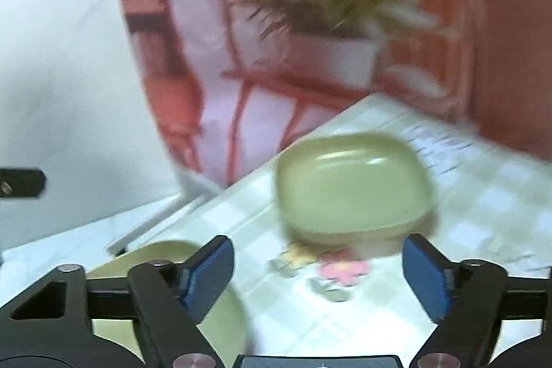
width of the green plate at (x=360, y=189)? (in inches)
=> About 5.7 inches.
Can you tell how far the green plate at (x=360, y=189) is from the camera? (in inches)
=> About 16.3 inches.
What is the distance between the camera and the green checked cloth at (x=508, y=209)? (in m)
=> About 0.376 meters.
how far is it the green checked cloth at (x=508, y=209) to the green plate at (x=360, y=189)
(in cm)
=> About 15.1 centimeters.
